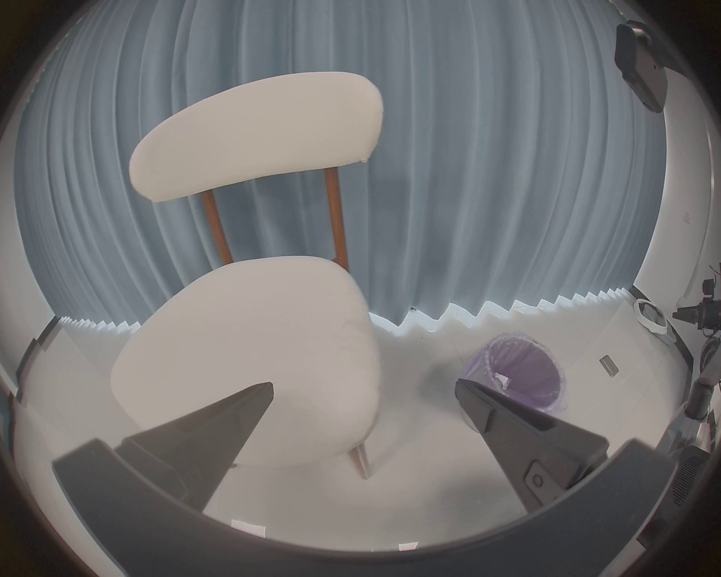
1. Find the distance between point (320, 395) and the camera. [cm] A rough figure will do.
Around 16 cm
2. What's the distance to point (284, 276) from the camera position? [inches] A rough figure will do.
Around 13 in
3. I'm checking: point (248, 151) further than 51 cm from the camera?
No
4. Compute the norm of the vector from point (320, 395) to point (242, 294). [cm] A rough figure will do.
Around 22 cm
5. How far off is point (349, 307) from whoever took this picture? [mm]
Around 253 mm
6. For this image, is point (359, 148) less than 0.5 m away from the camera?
Yes
